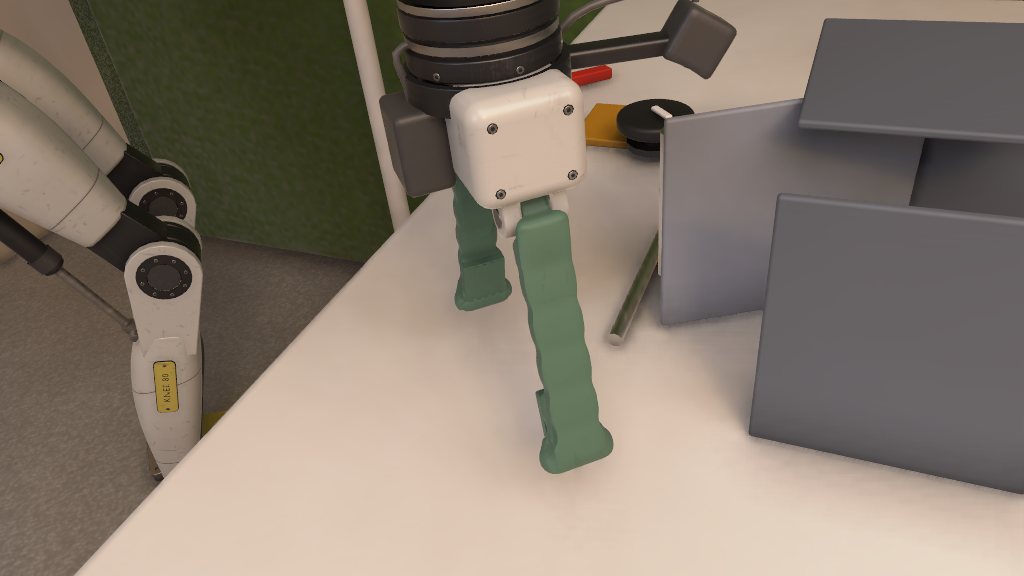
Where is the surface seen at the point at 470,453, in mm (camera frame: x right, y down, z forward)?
(-23, 92, 428)

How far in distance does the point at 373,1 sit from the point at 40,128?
59.3 centimetres

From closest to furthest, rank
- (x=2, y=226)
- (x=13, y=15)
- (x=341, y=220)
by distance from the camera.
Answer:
(x=2, y=226) → (x=341, y=220) → (x=13, y=15)

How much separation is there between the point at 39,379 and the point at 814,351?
5.768 ft

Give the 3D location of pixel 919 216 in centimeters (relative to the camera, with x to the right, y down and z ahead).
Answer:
(16.5, -2.9, 31.1)

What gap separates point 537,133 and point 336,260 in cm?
171.2

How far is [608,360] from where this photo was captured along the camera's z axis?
1.568ft

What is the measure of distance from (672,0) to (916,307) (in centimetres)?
81.5

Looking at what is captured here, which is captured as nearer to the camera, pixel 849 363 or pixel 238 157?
pixel 849 363

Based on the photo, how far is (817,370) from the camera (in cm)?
37.4

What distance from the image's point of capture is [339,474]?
1.393 ft

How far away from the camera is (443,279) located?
566 millimetres

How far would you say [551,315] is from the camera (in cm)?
32.2

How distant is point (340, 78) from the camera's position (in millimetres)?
1410

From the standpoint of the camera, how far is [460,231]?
423 millimetres

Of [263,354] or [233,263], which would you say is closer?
[263,354]

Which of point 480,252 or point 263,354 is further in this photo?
point 263,354

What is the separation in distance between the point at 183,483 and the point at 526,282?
0.817ft

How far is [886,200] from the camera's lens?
458 millimetres

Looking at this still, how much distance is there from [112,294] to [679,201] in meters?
1.833

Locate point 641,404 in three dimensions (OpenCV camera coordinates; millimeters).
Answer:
(75, 67, 445)

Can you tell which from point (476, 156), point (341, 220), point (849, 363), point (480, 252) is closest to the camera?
point (476, 156)

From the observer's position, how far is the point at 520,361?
485mm
